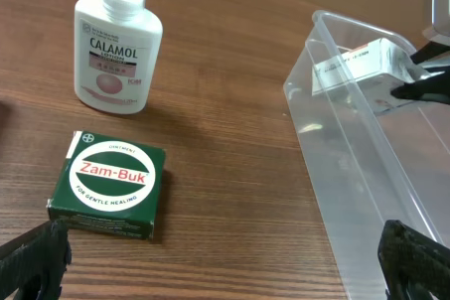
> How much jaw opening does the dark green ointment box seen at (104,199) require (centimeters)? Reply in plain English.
Side to side, the width of the dark green ointment box seen at (104,199) is about 6.4 centimeters.
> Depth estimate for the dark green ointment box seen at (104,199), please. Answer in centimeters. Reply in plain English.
Relative to the camera, the dark green ointment box seen at (104,199) sits at a depth of 20.5 centimeters.
